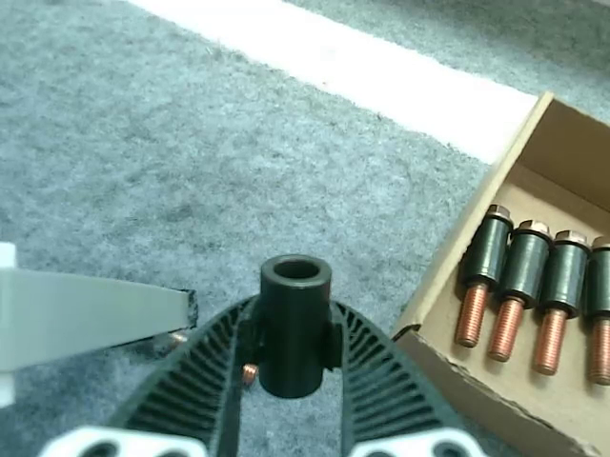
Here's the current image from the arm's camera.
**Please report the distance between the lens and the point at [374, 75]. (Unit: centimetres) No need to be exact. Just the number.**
29

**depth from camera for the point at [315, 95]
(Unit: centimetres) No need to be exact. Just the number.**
27

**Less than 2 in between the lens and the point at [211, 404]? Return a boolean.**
false

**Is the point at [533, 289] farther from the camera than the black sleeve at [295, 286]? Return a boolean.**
true

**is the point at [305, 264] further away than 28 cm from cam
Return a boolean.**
false

